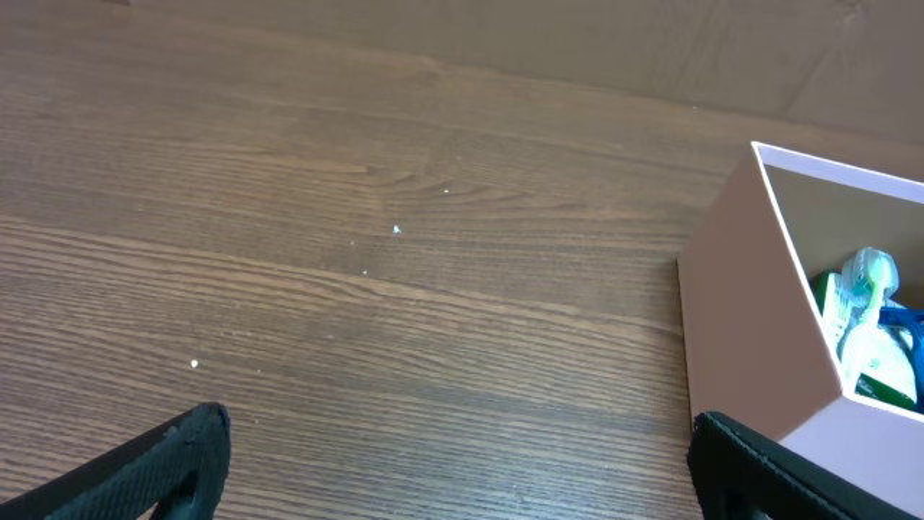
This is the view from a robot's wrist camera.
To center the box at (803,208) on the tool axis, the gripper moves 222 millimeters to the right and 31 millimeters down.
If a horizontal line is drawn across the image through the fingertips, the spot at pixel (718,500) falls below it.
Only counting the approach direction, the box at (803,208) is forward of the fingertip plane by 218 millimeters.
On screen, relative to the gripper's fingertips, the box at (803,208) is higher.
